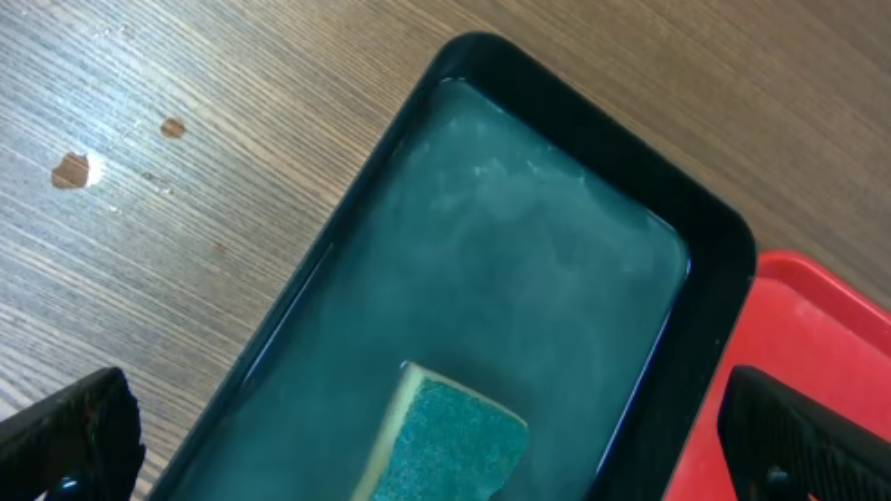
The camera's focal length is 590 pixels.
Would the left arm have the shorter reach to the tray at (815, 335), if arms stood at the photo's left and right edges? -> no
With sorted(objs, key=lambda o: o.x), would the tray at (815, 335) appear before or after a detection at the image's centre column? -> after
